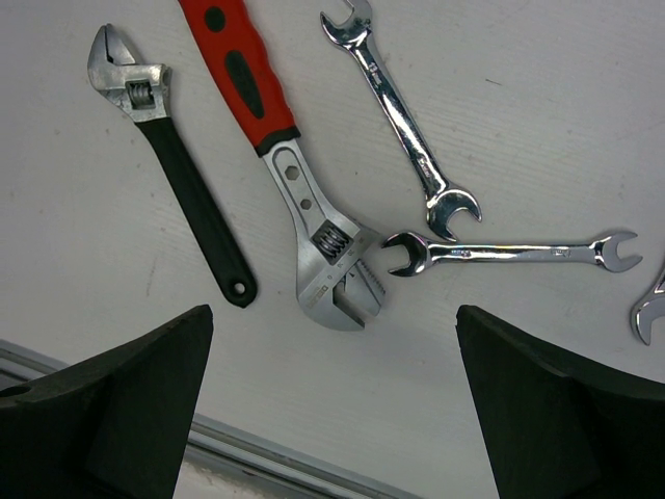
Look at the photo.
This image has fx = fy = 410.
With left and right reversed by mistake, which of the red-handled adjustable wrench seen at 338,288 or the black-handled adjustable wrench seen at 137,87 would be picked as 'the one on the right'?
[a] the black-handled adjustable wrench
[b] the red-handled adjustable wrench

[a]

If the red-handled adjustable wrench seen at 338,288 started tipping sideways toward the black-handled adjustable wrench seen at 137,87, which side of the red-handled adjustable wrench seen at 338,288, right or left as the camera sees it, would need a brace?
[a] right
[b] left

[b]

